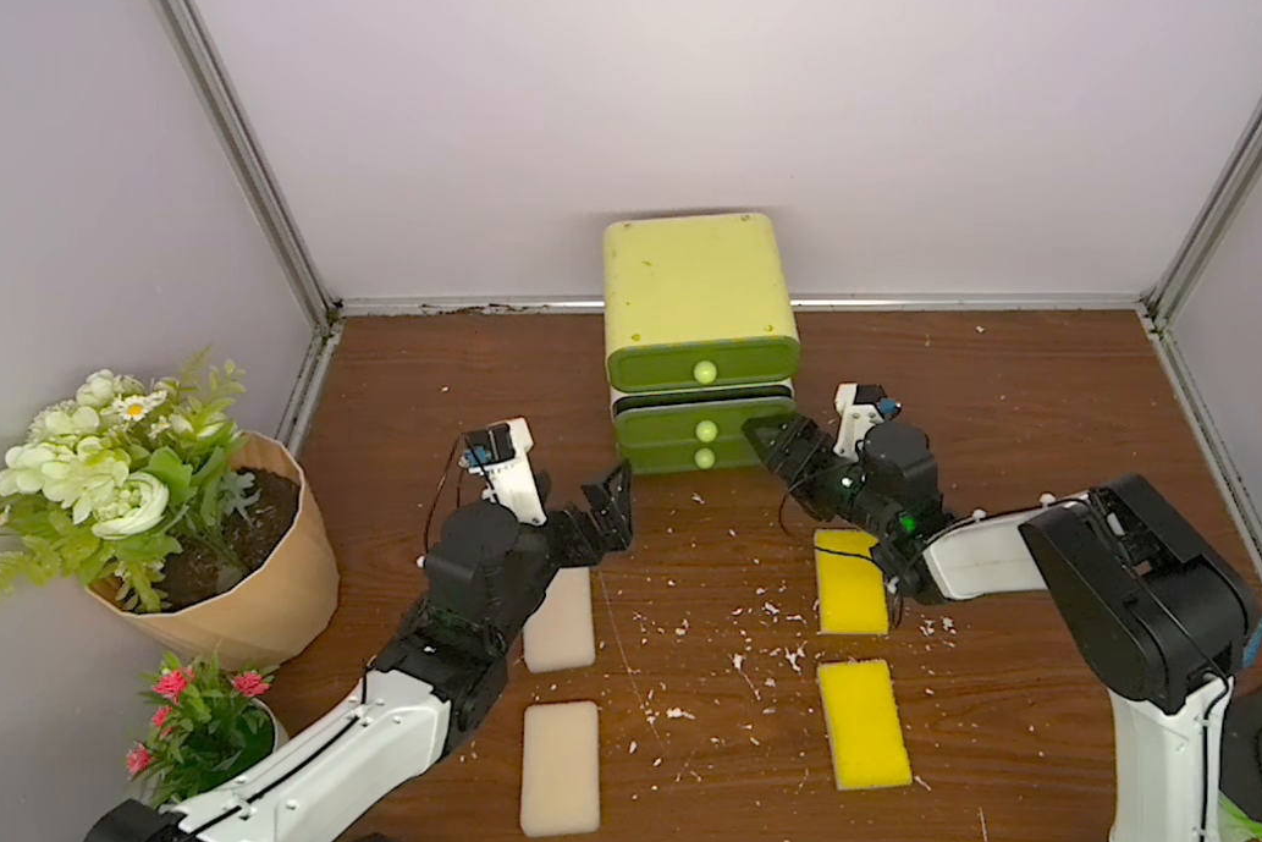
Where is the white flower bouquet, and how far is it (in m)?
(105, 483), 0.669 m
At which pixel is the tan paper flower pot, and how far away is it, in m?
(282, 607), 0.792 m
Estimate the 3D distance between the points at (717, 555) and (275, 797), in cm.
57.3
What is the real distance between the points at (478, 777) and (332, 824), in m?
0.351
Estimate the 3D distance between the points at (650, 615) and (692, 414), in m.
0.218
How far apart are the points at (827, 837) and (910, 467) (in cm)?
34.7
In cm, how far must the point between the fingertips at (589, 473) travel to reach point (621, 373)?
12.2
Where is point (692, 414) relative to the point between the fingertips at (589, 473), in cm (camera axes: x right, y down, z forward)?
9.8, -5.2, 11.1
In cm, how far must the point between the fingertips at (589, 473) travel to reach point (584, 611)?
18.0
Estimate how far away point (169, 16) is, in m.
0.912
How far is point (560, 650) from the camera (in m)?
0.904
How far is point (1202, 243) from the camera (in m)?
1.144
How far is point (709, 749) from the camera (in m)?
0.858
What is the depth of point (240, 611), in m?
0.770
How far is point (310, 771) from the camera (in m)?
0.507
